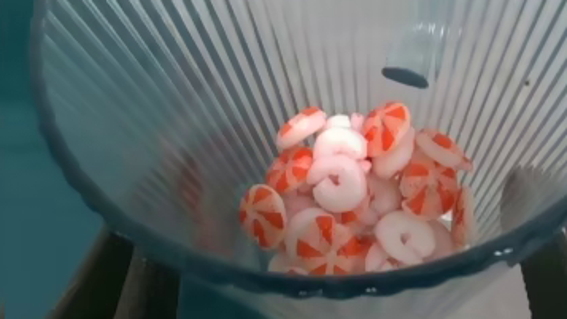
I want to know how far the surface at column 123, row 265 is from the camera. In centimeters, please. Round it. Answer: About 9 cm
Say the depth of the surface at column 18, row 311. In centimeters, please. Round it. Answer: About 26 cm
Distance to the surface at column 13, row 175 exceeds distance to the surface at column 561, row 313 by how much? In centimeters, please. Round it. Answer: About 20 cm
camera to the surface at column 26, row 205 distance pls
In centimeters, please. Round it. Answer: About 29 cm
i need the depth for the surface at column 35, row 284
In centimeters, please. Round it. Answer: About 27 cm
How far off is the surface at column 56, row 230 from whoever took this picture? In centimeters, please. Round it. Answer: About 29 cm
